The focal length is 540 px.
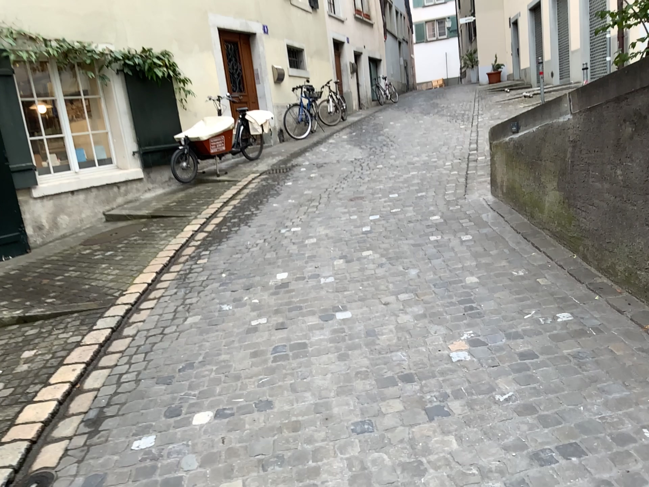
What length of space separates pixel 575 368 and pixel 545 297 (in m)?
0.74

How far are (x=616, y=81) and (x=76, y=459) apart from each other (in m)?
3.40

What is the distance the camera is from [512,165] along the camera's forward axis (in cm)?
450

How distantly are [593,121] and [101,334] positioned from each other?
3.39 meters

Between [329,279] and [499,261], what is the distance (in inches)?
46.9

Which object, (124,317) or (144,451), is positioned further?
(124,317)

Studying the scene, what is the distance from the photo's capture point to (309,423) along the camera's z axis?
2395 millimetres

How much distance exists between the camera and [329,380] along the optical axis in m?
2.70

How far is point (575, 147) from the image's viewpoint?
137 inches

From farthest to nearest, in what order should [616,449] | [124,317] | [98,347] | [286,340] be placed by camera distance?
1. [124,317]
2. [98,347]
3. [286,340]
4. [616,449]

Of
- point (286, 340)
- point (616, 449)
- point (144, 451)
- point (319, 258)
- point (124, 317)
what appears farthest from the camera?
point (319, 258)

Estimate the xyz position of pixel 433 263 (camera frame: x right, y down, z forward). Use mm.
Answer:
(821, 143, 3875)

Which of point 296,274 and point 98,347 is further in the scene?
point 296,274

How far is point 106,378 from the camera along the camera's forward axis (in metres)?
3.09

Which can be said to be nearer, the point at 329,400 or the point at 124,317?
the point at 329,400

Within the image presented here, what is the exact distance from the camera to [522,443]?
6.76 feet

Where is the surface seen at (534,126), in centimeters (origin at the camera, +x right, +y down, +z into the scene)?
(158, -85, 395)

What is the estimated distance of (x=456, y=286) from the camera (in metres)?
3.46

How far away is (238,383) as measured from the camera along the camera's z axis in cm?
282

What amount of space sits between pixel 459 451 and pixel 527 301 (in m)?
1.31

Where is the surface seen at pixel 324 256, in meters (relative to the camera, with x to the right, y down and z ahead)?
(0.05, 0.10, 4.39)

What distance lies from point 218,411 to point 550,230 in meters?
2.63

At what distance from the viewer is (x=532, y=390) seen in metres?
2.36
